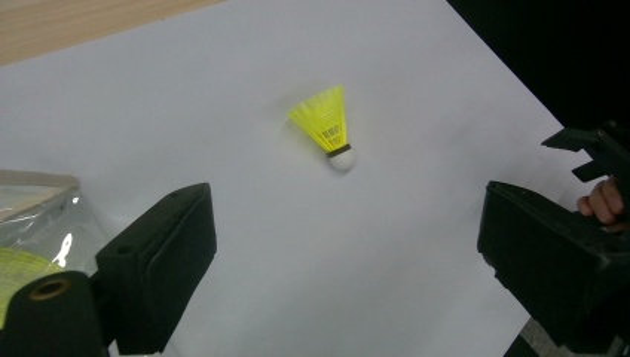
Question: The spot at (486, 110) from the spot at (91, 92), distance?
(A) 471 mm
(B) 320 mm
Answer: A

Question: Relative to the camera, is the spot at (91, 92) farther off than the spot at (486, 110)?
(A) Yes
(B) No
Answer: B

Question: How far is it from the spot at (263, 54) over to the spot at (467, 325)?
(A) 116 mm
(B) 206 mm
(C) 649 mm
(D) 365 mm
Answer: D

